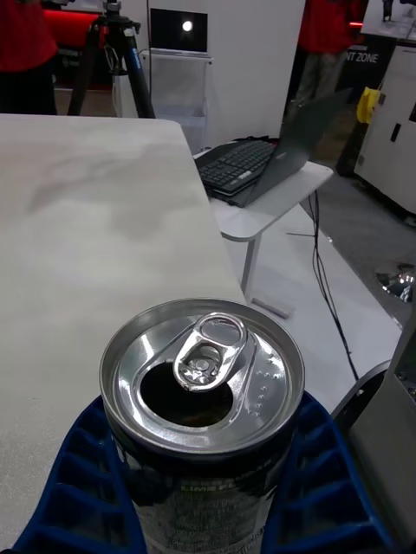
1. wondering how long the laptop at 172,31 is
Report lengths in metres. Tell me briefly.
Tip to tip, the laptop at 172,31 measures about 0.350 metres.
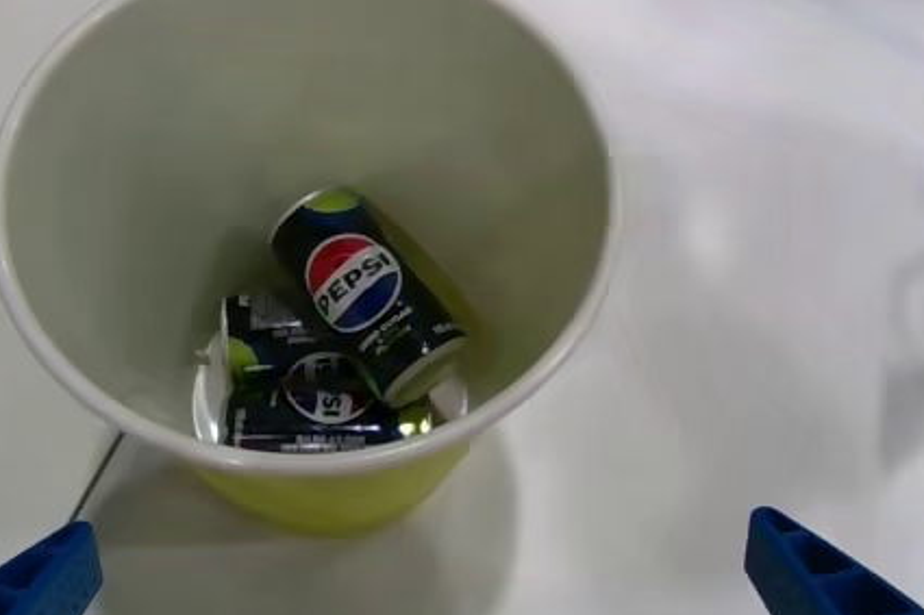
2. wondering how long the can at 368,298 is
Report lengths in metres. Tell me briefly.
Tip to tip, the can at 368,298 measures about 0.112 metres.
